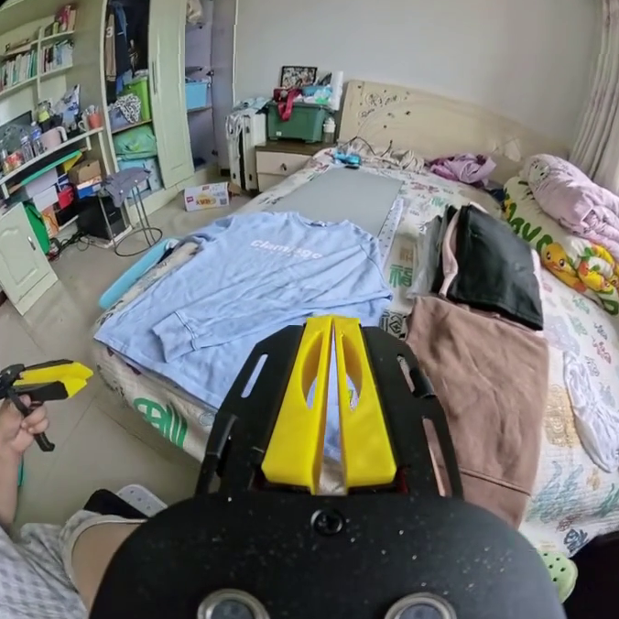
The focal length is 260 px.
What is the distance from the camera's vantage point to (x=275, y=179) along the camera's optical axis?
7.216 feet

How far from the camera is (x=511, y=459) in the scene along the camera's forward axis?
307 millimetres

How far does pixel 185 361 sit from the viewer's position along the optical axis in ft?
1.704

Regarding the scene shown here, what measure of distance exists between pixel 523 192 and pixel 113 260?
3.117m

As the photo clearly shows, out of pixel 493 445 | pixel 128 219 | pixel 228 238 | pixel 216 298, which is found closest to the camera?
pixel 493 445

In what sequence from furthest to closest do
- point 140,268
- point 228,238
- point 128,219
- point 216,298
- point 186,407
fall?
1. point 128,219
2. point 140,268
3. point 228,238
4. point 216,298
5. point 186,407

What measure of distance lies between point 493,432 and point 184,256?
98.2 centimetres

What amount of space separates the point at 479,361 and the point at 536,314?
0.871 feet

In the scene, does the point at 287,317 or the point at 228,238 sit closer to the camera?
the point at 287,317

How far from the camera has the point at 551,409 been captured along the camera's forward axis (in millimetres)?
423

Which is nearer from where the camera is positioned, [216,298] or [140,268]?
[216,298]

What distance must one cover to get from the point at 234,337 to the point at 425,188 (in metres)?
1.620

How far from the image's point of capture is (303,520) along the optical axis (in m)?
0.043

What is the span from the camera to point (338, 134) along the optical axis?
217.8cm

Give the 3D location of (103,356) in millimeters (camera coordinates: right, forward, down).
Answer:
(-533, 537, 112)

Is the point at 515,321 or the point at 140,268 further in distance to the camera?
the point at 140,268

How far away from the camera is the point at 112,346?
0.532 metres

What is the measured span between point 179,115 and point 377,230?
2593 millimetres

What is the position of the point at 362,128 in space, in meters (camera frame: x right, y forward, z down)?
(0.465, 2.074, -1.719)

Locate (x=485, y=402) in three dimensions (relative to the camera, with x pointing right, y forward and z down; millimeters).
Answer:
(327, 389, 171)

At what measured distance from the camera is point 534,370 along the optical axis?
415 millimetres

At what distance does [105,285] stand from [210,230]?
1.289m

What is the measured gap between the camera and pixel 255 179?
2.356 meters
